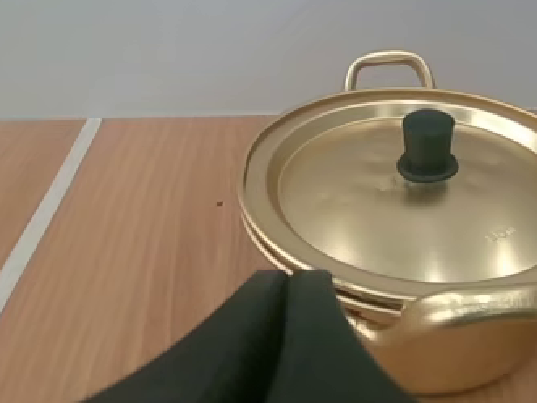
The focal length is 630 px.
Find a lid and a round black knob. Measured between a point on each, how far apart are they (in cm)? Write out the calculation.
Lid: at (414, 193), depth: about 27.0 cm
Round black knob: at (429, 161), depth: about 27.6 cm
Offset across the image: about 1.5 cm
Depth offset = 27.6 - 27.0 = 0.6 cm
Total distance = sqrt(offset across the image^2 + depth offset^2) = sqrt(1.5^2 + 0.6^2) = 1.6 cm
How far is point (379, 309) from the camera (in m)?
0.219
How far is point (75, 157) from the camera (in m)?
0.435
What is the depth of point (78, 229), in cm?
36.6
